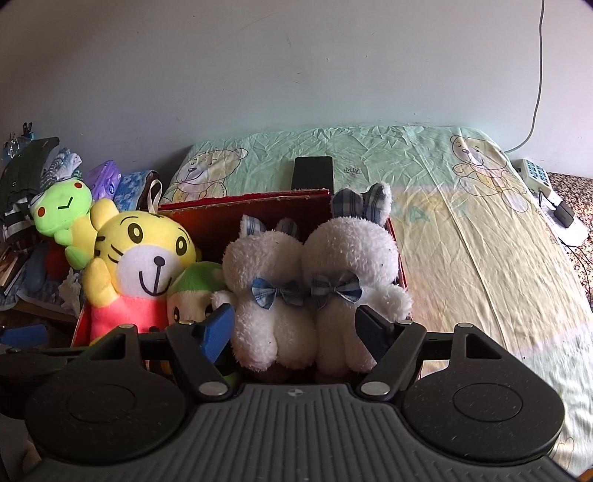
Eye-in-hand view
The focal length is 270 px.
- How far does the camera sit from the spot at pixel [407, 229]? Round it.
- 40 centimetres
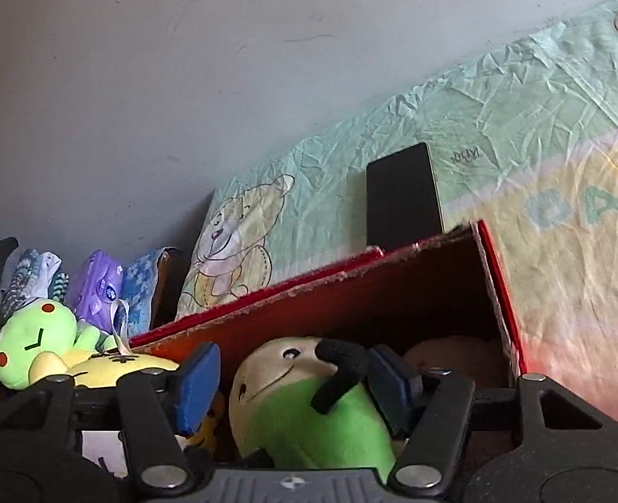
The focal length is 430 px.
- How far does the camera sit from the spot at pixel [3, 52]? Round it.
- 50 centimetres
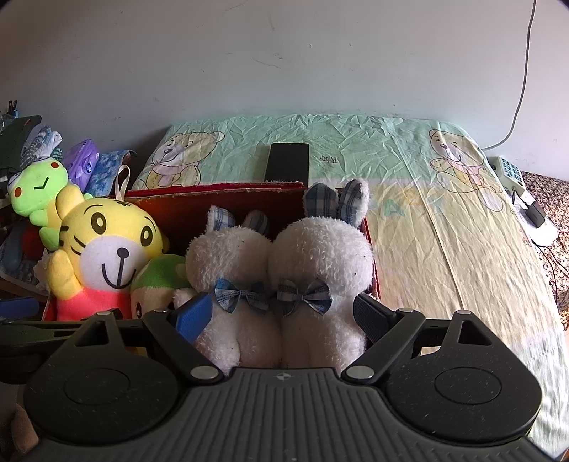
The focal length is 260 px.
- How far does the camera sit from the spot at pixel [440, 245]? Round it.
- 35 centimetres
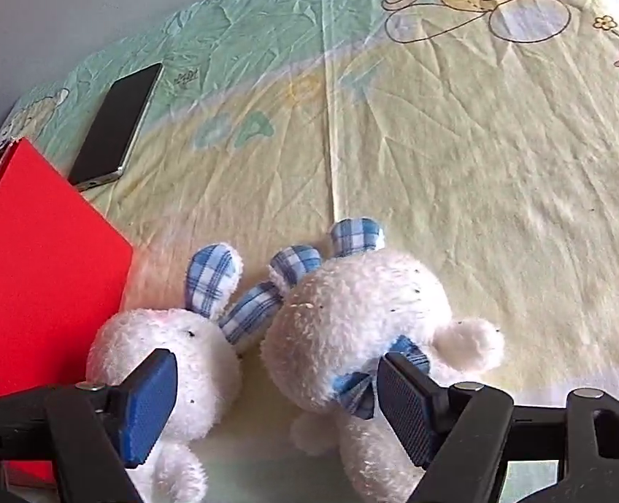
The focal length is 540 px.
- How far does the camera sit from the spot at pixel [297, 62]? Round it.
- 45 centimetres
